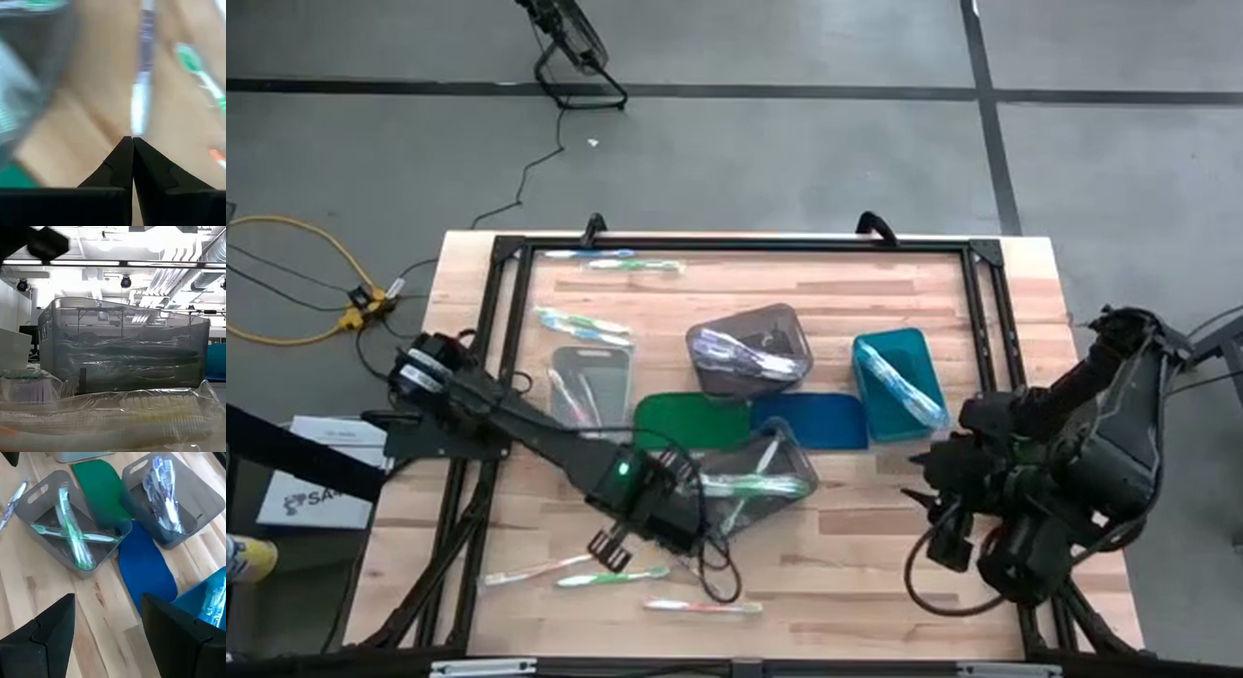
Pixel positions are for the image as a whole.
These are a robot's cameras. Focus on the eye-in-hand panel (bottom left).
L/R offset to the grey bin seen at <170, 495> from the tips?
149 millimetres to the right
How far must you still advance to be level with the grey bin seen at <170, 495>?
342 millimetres
